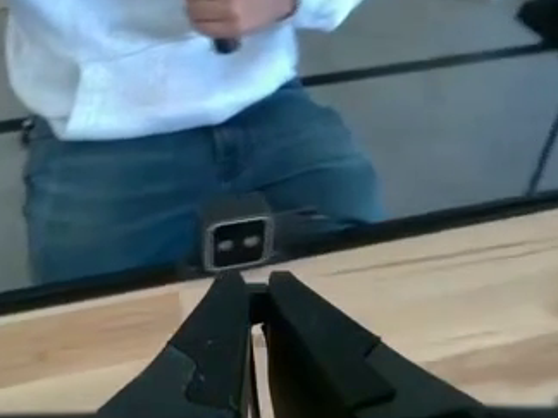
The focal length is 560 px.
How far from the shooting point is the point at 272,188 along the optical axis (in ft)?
2.00

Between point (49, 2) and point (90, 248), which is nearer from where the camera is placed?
point (49, 2)

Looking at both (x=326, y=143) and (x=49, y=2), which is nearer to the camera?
(x=49, y=2)

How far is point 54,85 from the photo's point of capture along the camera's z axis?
57.7 cm

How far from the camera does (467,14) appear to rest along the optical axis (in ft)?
8.69

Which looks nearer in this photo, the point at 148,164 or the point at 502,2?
the point at 148,164

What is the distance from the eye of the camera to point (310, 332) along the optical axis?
79mm

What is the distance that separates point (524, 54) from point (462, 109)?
55.9 cm

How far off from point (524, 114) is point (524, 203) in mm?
1763

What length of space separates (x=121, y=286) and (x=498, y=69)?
2.23m

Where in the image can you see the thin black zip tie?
(255, 384)

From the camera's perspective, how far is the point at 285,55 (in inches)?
25.11

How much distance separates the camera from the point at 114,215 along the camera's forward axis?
1.916 ft

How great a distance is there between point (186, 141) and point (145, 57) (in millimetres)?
107

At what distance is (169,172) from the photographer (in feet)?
2.00

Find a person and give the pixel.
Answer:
(171, 49)

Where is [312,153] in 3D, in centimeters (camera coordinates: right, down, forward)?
(3.6, -6.1, 63.3)

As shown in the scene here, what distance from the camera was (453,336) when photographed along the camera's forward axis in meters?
0.38

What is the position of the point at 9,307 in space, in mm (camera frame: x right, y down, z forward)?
(-178, 65, 349)
